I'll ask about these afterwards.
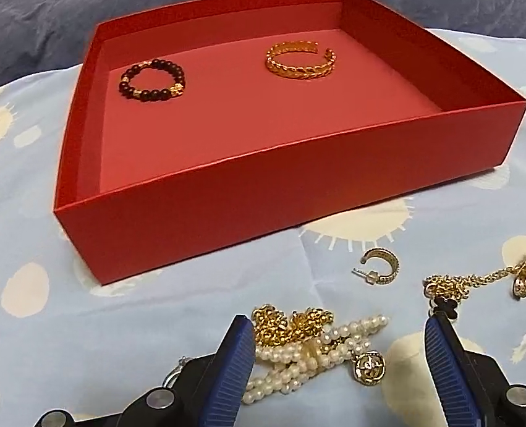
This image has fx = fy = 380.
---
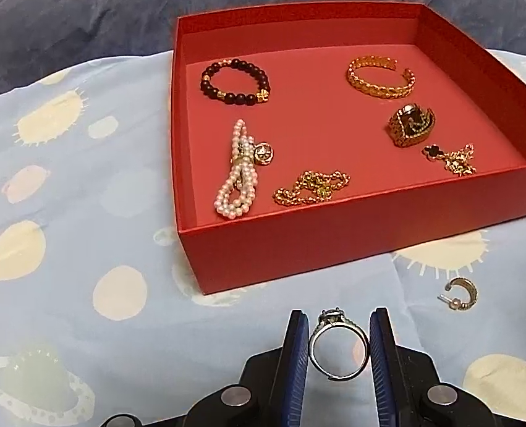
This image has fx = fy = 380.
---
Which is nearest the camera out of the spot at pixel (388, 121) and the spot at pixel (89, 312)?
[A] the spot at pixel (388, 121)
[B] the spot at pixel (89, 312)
[B] the spot at pixel (89, 312)
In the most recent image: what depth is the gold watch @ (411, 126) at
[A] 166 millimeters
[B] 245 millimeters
[B] 245 millimeters
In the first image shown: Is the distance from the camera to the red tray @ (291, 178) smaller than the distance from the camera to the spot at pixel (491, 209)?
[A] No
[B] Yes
[B] Yes
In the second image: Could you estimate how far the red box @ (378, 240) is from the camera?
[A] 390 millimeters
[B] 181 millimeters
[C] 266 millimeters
[B] 181 millimeters
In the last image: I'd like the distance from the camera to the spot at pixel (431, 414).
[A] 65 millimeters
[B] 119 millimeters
[A] 65 millimeters
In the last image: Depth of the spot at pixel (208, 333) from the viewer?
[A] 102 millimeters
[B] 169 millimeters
[B] 169 millimeters
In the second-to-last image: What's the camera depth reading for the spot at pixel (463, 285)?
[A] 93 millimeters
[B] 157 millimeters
[B] 157 millimeters
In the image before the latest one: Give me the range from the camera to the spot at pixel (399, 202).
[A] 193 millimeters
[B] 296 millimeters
[A] 193 millimeters
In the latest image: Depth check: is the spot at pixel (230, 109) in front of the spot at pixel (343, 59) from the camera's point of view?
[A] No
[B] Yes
[B] Yes
